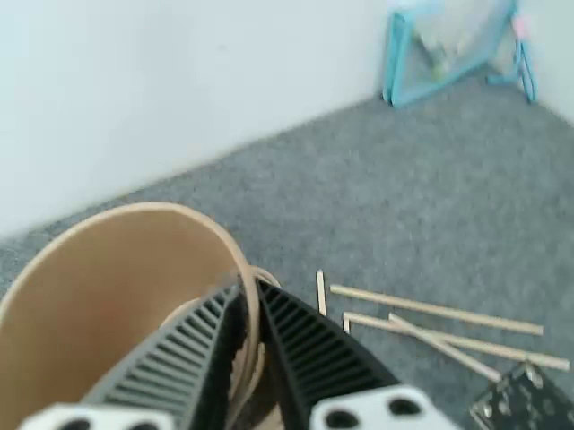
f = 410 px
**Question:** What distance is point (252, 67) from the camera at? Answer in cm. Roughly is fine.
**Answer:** It's about 40 cm away.

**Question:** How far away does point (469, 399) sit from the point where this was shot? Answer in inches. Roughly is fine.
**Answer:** The camera is 12 in from point (469, 399).

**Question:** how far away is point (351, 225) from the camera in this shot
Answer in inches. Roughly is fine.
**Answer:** Looks like 14 in.

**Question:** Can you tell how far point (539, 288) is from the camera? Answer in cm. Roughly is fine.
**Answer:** Roughly 35 cm.

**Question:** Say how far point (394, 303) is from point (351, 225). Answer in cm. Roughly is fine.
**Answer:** I get 7 cm.

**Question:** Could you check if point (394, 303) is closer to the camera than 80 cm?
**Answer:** yes

